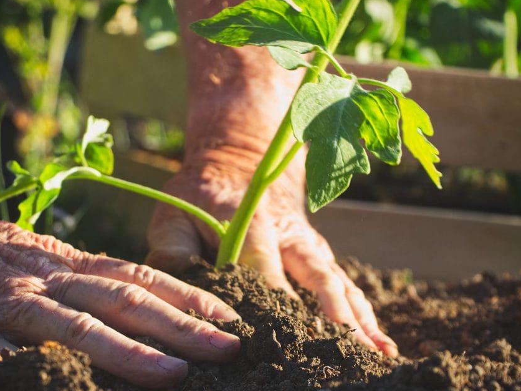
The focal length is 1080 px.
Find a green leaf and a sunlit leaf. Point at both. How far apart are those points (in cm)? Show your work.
Green leaf: pixel (329, 137), depth ≈ 50.6 cm
Sunlit leaf: pixel (419, 138), depth ≈ 52.8 cm
Gap across the image ≈ 4.6 cm
Depth gap = 52.8 − 50.6 = 2.2 cm
Total distance = √(gap across the image² + depth gap²) = √(4.6² + 2.2²) = 5.1 cm
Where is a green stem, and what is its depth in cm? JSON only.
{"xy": [106, 180], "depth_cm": 57.6}
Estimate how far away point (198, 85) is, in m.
0.730
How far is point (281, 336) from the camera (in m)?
0.525
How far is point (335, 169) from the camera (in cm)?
50.4
